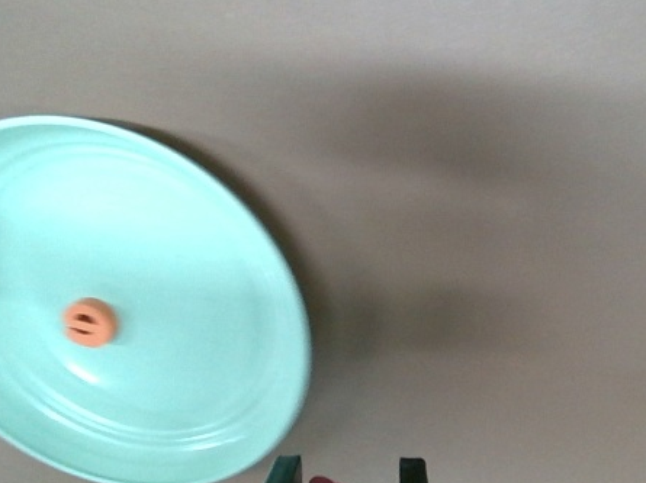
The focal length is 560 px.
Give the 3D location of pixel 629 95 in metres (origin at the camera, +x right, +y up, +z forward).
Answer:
(0.121, 0.058, 0.213)

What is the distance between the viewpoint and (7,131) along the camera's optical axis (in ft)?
0.81

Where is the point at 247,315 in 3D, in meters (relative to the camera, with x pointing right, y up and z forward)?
(-0.036, -0.036, 0.276)

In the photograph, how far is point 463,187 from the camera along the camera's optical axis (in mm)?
240

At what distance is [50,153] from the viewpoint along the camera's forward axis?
0.26m

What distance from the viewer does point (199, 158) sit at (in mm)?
260

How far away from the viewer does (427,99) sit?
0.23 metres

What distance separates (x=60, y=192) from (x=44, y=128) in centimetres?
3.7

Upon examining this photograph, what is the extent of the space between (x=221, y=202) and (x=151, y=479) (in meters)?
0.16

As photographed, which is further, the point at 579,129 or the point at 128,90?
the point at 128,90

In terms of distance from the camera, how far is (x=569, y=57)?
0.700 ft

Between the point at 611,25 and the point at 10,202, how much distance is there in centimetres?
27.2

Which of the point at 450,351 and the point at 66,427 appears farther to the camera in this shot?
the point at 66,427

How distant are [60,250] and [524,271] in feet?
0.73

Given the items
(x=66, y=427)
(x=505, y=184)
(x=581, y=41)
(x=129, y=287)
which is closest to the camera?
(x=581, y=41)

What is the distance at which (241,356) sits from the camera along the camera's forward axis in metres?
0.29

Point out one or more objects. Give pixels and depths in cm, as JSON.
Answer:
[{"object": "green plate", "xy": [2, 401], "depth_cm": 31.3}]

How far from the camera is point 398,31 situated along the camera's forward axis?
0.22 meters
